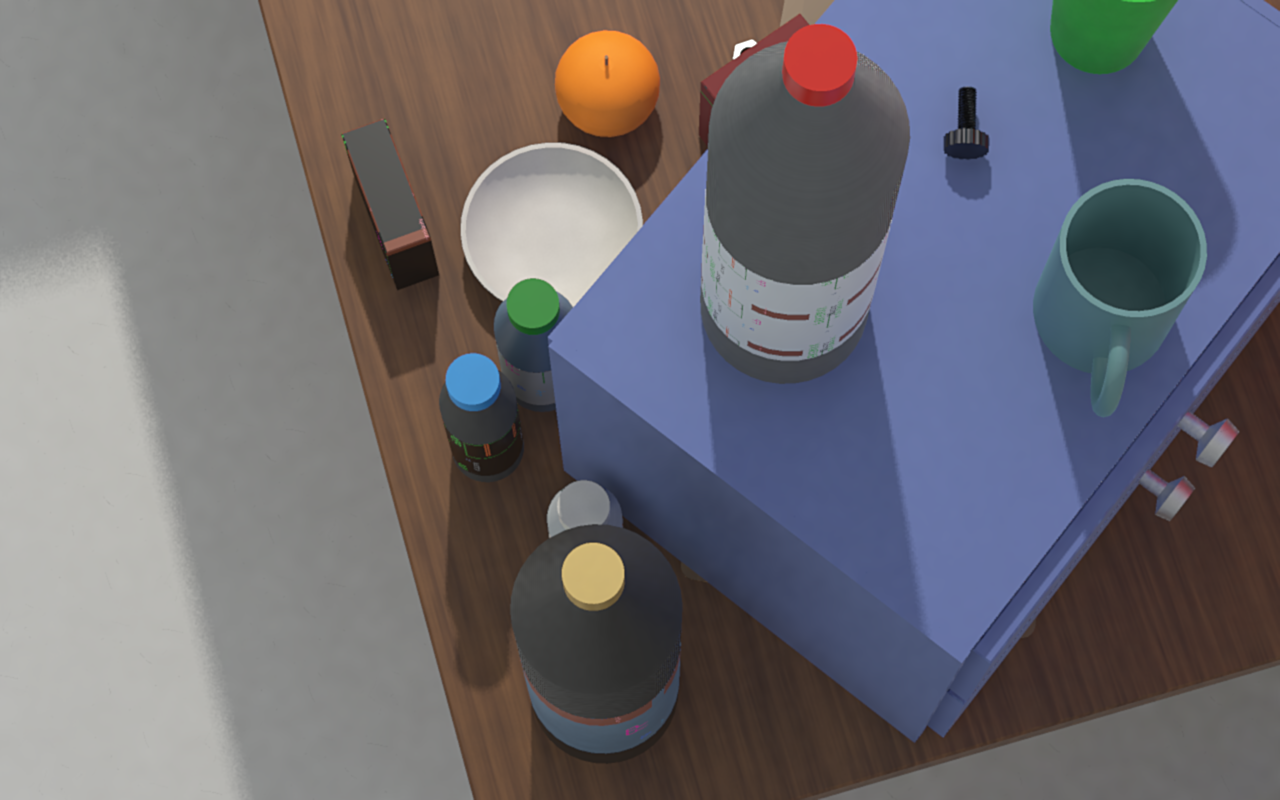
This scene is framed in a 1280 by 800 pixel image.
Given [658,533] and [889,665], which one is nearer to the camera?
[889,665]

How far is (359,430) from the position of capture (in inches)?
94.43

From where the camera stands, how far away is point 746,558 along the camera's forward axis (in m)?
1.445

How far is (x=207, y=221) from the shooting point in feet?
8.066

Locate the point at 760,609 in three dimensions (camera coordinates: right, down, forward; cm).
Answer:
(7.1, 12.3, 153.1)

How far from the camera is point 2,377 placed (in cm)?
241.5

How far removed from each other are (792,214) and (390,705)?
1286mm

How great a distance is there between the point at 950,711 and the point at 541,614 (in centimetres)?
28.6

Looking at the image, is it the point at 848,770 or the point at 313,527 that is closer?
the point at 848,770

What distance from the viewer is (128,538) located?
2.370m

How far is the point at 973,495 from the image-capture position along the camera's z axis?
1.331 metres

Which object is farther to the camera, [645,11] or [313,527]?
[313,527]

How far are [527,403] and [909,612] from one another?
36.0cm

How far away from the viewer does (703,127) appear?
163.1 cm

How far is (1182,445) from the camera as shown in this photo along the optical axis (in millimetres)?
1594

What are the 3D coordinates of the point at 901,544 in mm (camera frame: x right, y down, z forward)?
(133, 73, 1324)

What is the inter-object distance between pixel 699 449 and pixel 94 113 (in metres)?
1.313
